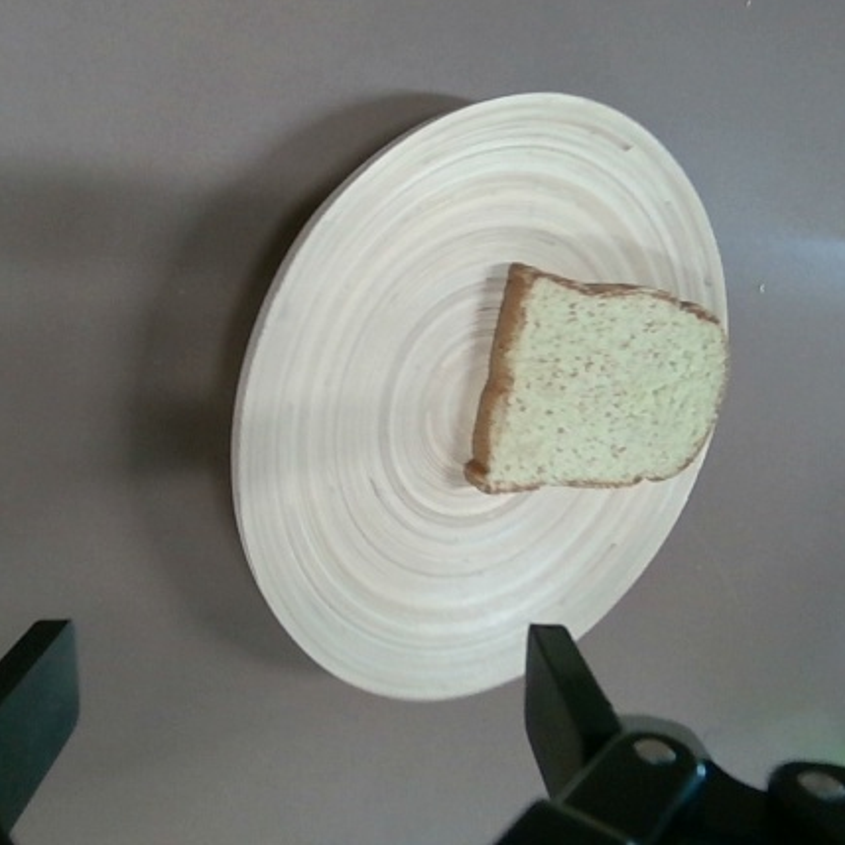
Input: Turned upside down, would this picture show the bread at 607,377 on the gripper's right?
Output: no
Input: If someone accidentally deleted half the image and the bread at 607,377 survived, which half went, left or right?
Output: left
